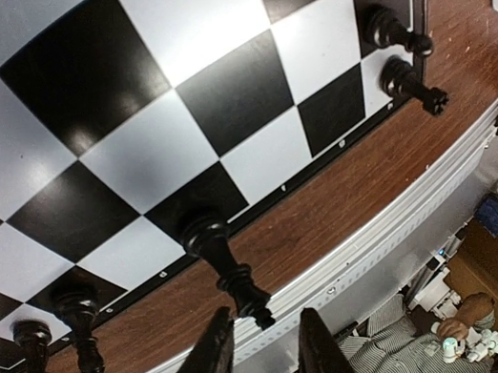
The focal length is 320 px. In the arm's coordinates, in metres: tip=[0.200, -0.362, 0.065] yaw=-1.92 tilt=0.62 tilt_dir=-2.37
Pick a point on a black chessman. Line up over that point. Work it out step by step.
Black chessman: pixel (205, 227)
Spot straight below the gripper: (267, 321)
Gap right in the picture: about -0.002 m
Gap up in the picture: about 0.012 m
Picture right, in the arm's axes = (cos(yaw), sin(yaw)) = (cos(-1.92), sin(-1.92)) = (-0.342, -0.940)
Picture up, in the arm's axes = (-sin(yaw), cos(yaw)) = (0.940, -0.342)
Move = gap right * picture right + gap up * picture up = -0.002 * (-0.342, -0.940) + 0.012 * (0.940, -0.342) = (0.012, -0.002) m
Goal = tip + move = (0.200, -0.362) + (0.012, -0.002) = (0.212, -0.364) m
Length of the move = sqrt(0.012^2 + (-0.002)^2) = 0.012 m
Already lined up (within 0.02 m)? 0.012 < 0.02, so yes
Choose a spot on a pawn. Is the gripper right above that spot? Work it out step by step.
Pawn: pixel (31, 334)
Spot straight below the gripper: (267, 321)
Gap right in the picture: about -0.088 m
Gap up in the picture: about -0.015 m
Picture right, in the arm's axes = (cos(yaw), sin(yaw)) = (cos(-1.92), sin(-1.92)) = (-0.342, -0.940)
Picture up, in the arm's axes = (-sin(yaw), cos(yaw)) = (0.940, -0.342)
Move = gap right * picture right + gap up * picture up = -0.088 * (-0.342, -0.940) + (-0.015) * (0.940, -0.342) = (0.016, 0.088) m
Goal = tip + move = (0.200, -0.362) + (0.016, 0.088) = (0.216, -0.274) m
Length of the move = sqrt(0.016^2 + 0.088^2) = 0.089 m
Lined up (within 0.02 m)? 0.089 >= 0.02, so no
